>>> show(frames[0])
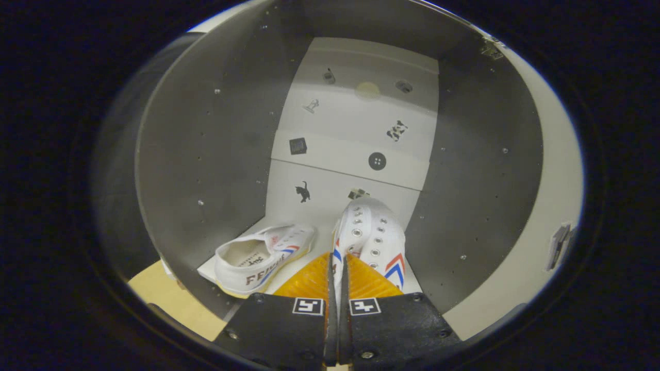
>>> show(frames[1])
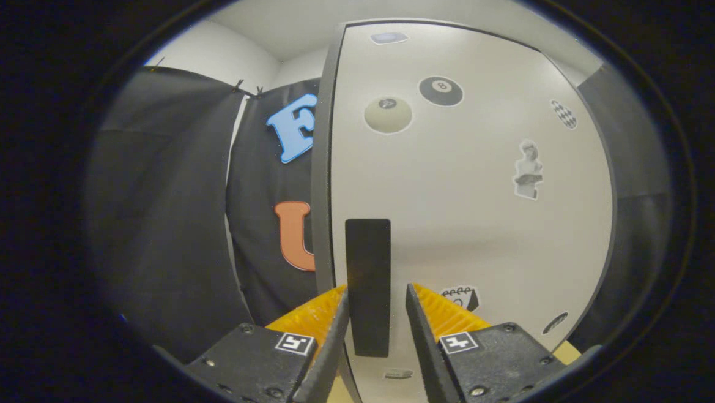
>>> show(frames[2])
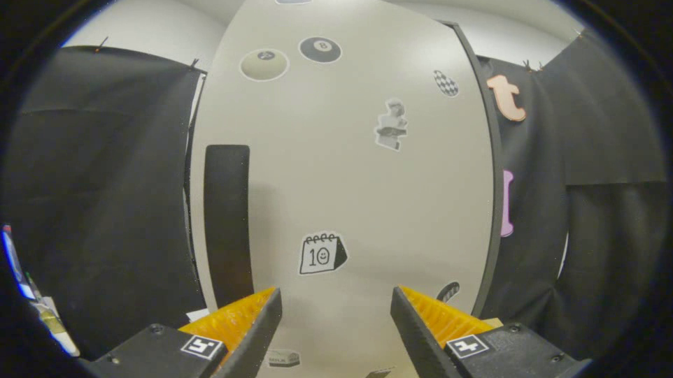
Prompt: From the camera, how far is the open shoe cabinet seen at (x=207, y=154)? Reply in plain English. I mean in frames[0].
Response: The camera's distance to the open shoe cabinet seen at (x=207, y=154) comes out to 6.6 inches.

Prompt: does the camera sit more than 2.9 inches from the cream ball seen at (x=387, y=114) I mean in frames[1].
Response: Yes.

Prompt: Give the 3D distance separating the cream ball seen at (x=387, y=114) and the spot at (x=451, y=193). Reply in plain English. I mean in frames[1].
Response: distance from the cream ball seen at (x=387, y=114) to the spot at (x=451, y=193) is roughly 3.9 inches

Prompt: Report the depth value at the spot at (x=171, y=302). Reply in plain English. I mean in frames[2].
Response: The spot at (x=171, y=302) has a depth from the camera of 26.0 inches.

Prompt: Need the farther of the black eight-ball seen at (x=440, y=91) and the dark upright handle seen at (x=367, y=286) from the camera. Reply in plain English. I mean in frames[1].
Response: As for the black eight-ball seen at (x=440, y=91) and the dark upright handle seen at (x=367, y=286), the farther away is the black eight-ball.

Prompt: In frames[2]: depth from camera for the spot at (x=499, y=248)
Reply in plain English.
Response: The range from the camera to the spot at (x=499, y=248) is 29.6 inches.

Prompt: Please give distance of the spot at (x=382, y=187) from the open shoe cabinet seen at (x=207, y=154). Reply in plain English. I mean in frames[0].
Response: The open shoe cabinet seen at (x=207, y=154) lies at a distance from the spot at (x=382, y=187) of about 12.8 inches.

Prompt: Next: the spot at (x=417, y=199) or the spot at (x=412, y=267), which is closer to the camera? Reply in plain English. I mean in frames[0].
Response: In the comparison between the spot at (x=417, y=199) and the spot at (x=412, y=267), the closer to the camera is the spot at (x=412, y=267).

